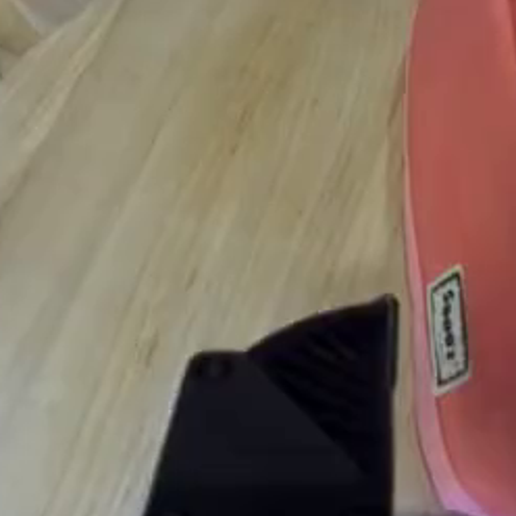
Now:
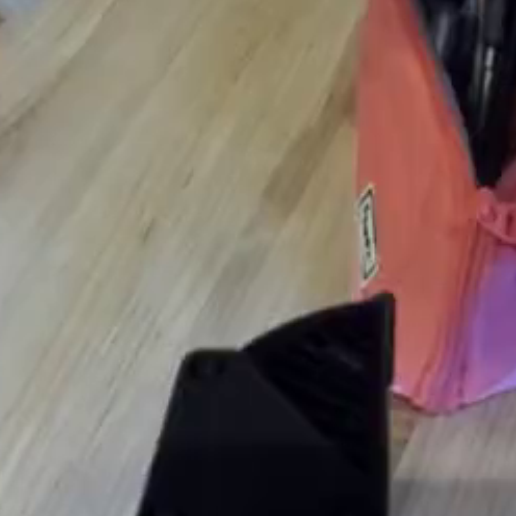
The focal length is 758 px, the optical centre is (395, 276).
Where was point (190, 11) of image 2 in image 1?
[168, 80]
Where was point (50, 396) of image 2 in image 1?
out of view
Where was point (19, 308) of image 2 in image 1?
[3, 469]
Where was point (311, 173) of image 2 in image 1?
[338, 252]
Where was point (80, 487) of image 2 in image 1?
out of view
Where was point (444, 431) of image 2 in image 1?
out of view
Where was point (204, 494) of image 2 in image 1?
on the gripper
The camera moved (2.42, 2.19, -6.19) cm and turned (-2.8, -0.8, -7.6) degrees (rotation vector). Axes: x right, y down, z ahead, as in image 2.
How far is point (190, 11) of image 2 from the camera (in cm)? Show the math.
In image 1: (168, 80)
Lens distortion: small
Without the rotation = (168, 80) rotated by (2.8, 0.8, 7.6) degrees = (207, 13)
Parallax in x = 207 - 190 = 17 px
Pixels from centre = 207 - 395 = -188 px
Depth = (focal length * move right - pixels from centre * move ahead) / parallax = (758 * 2.42 - (-188) * (-6.19)) / 17 = (1834.36 - 1163.72) / 17 = 670.64 / 17 = 39.4 cm
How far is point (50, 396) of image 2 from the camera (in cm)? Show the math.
In image 1: out of view, so can't triangulate
Depth by eye ≈ 32.0 cm
